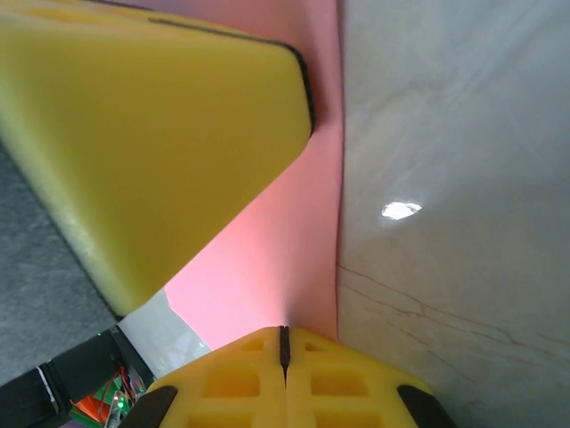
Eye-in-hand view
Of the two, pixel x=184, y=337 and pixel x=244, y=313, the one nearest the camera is pixel x=244, y=313.
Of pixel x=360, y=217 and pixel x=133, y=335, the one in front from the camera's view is pixel x=360, y=217.
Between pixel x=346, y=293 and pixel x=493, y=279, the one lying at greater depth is pixel x=346, y=293.
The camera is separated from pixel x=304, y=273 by 3.1 inches.
